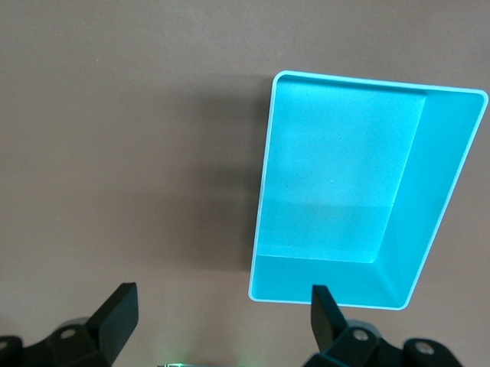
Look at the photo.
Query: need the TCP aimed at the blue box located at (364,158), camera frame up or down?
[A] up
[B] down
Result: [A]
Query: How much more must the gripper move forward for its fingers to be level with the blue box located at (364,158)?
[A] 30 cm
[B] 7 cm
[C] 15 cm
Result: [A]
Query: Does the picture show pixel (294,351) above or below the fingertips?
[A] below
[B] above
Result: [A]
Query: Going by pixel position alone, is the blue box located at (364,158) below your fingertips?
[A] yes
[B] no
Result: [B]
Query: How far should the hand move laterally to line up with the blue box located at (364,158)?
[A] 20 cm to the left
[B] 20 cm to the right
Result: [B]
